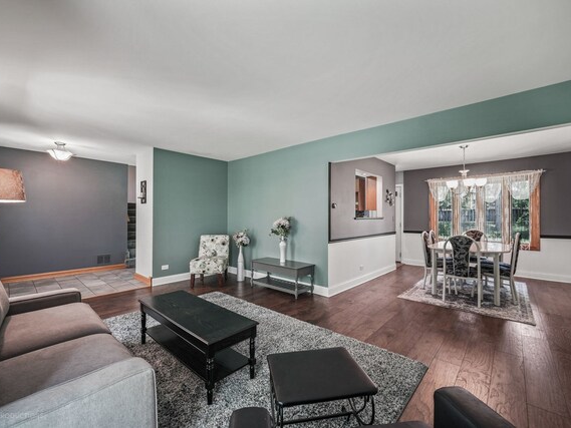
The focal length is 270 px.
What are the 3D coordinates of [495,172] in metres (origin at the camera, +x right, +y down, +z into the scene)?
(4.63, -0.90, 5.80)

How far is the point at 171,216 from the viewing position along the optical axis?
5.10 m

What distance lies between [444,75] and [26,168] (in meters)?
6.91

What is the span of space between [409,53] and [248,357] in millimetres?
2790

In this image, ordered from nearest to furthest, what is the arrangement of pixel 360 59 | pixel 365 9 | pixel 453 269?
pixel 365 9 < pixel 360 59 < pixel 453 269

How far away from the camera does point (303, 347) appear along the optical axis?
8.41ft

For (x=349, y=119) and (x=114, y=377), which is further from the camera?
(x=349, y=119)

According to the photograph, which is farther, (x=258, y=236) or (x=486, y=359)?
(x=258, y=236)

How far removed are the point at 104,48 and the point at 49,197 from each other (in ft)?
16.0

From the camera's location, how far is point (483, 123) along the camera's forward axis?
274 centimetres

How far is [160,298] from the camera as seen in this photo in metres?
2.73

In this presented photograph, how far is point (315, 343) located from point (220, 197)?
407cm

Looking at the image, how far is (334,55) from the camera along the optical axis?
6.70 ft

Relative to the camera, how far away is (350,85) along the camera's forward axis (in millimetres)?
2512

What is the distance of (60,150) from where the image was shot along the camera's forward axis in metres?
4.52

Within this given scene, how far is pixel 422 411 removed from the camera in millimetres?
1739

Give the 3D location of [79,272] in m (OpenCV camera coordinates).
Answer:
(-4.33, 1.23, 5.71)

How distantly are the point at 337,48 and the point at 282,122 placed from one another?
5.33 ft

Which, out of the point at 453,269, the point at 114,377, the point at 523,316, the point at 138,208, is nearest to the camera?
the point at 114,377

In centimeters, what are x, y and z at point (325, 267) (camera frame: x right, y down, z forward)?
(66, 87, 433)

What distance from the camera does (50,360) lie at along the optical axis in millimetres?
1477

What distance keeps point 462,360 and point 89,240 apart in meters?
6.84

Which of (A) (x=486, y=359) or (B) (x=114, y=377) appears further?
(A) (x=486, y=359)
